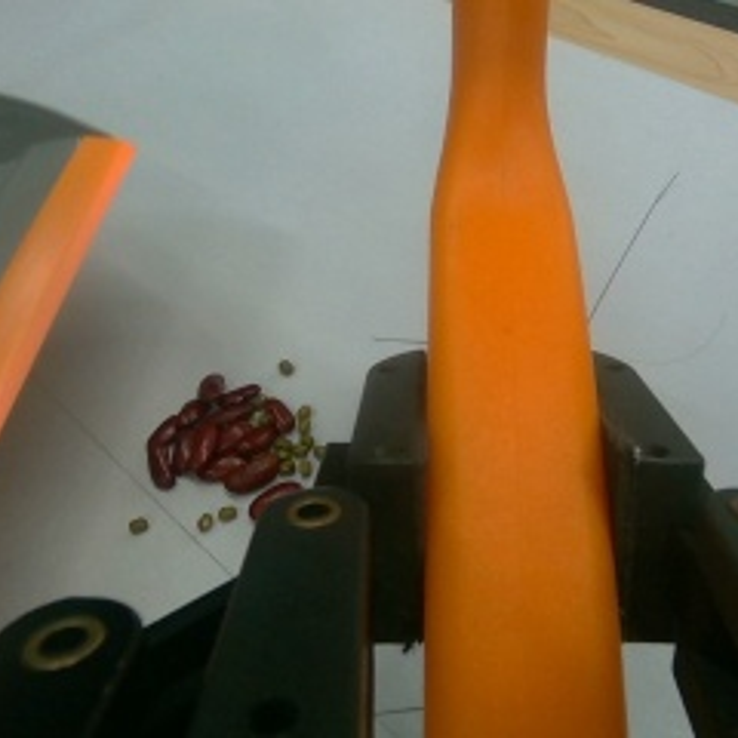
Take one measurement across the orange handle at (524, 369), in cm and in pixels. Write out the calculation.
Physical span ≈ 2.2 cm
Edge pixels: (432, 369), (591, 369)
Span in the image = 591 - 432 = 159 px
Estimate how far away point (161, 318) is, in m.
0.250
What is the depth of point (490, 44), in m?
0.120
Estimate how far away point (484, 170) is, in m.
0.120
